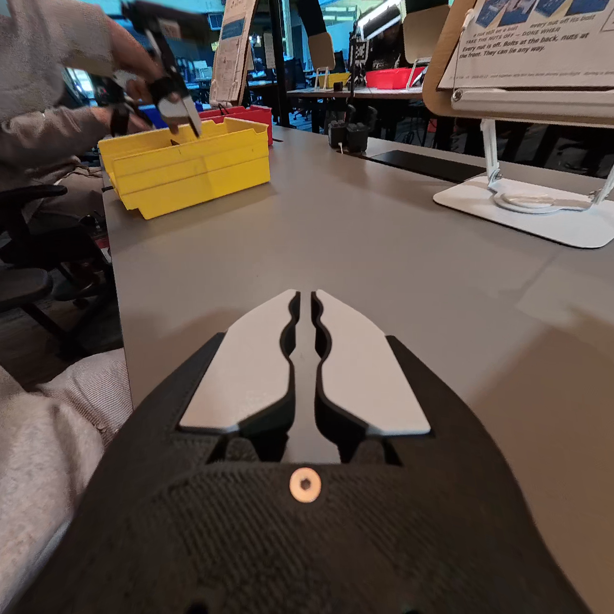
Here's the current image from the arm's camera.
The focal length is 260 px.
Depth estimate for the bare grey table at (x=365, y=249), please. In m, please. 0.343 m
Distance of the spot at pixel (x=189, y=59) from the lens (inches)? 186.9 in
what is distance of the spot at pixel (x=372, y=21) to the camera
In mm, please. 1685 mm
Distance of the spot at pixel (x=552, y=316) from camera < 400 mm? yes
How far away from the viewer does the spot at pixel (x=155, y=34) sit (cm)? 41.0 cm
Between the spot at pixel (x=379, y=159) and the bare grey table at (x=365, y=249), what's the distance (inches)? 16.6 in
